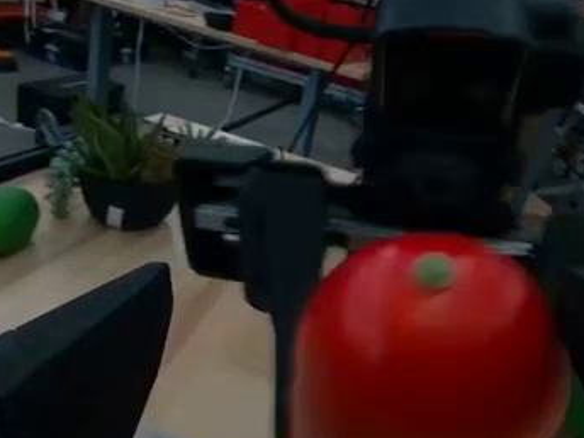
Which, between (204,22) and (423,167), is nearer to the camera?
(423,167)

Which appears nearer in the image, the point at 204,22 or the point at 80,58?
the point at 204,22

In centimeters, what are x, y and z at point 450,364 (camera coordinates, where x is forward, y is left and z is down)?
(9.5, -2.8, 2.5)

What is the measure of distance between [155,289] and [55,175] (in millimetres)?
457

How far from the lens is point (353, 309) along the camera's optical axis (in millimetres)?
101

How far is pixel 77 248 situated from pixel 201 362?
172 millimetres

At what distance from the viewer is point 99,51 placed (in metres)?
2.918

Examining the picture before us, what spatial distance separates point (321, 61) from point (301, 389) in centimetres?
208.7

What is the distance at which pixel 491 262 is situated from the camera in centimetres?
10.2

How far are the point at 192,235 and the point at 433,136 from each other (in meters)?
0.095

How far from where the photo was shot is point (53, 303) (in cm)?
40.9

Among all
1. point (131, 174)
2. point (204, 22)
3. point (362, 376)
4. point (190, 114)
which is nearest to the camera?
point (362, 376)

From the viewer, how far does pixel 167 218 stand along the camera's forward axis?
1.825ft

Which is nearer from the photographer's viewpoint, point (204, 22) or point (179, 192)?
point (179, 192)

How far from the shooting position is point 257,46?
214.9 centimetres

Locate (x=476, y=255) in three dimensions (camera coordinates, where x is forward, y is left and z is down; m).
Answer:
(0.102, -0.035, 0.007)

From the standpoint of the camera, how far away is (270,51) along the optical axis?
7.029 ft

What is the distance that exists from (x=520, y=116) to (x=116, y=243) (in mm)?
402

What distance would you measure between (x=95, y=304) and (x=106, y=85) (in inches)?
125.18

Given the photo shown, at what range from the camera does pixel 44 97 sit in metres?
2.904

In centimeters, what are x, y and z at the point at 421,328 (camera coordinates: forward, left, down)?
(9.5, -2.3, 1.9)

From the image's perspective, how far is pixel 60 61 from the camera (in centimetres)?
381.7

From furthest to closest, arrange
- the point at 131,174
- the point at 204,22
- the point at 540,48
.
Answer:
the point at 204,22, the point at 131,174, the point at 540,48
